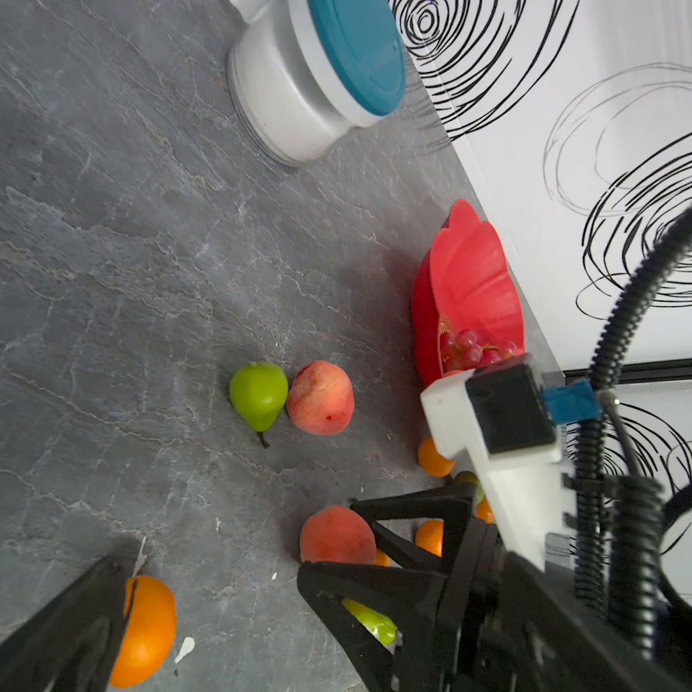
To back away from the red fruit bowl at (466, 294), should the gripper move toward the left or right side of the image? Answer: left
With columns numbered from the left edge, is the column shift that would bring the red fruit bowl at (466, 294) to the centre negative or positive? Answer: negative
